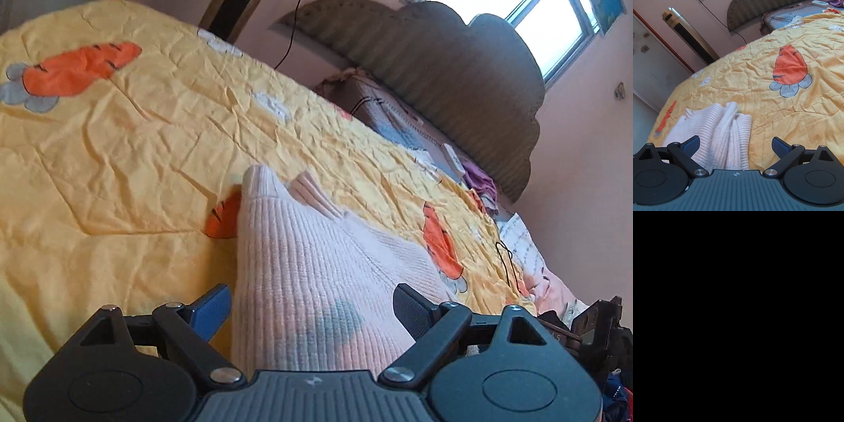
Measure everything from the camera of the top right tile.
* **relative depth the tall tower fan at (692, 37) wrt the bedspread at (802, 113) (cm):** 58.4
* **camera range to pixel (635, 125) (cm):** 72.2
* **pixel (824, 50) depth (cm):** 22.6
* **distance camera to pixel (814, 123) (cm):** 15.7
